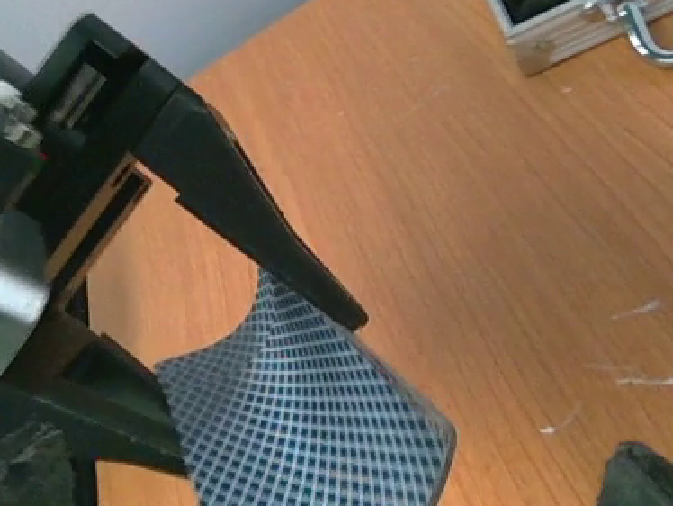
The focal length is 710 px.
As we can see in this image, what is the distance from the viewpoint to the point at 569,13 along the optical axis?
34.2 centimetres

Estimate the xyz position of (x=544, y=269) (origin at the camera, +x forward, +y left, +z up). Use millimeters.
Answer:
(310, -91, -7)

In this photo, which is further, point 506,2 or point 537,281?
point 506,2

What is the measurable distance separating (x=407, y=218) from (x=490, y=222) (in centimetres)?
4.5

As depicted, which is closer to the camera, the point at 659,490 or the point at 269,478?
the point at 659,490

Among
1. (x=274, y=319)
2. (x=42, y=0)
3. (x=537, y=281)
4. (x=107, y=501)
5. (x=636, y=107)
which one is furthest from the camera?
(x=42, y=0)

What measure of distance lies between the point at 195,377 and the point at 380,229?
0.578 ft

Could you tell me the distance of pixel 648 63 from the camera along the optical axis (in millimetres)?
341

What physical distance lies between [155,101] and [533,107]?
25.2 centimetres

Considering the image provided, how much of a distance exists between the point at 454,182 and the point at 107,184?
0.23 meters

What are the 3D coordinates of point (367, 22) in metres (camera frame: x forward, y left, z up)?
(0.466, -0.021, 0.155)

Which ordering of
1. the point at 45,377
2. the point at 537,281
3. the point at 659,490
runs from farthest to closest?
the point at 537,281 → the point at 45,377 → the point at 659,490

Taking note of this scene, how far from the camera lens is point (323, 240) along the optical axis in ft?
1.25

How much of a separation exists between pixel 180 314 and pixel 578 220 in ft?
0.72

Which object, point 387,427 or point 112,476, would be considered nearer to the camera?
point 387,427

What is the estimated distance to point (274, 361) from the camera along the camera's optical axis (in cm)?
19.1

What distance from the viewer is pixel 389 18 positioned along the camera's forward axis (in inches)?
18.04

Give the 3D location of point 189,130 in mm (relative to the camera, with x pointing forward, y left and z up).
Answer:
(160, 34, 28)

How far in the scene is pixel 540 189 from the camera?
0.33 metres

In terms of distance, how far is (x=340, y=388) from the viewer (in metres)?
0.17

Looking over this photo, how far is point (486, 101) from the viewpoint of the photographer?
0.38 m

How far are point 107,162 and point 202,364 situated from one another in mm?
78

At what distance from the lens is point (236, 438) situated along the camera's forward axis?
0.18 m
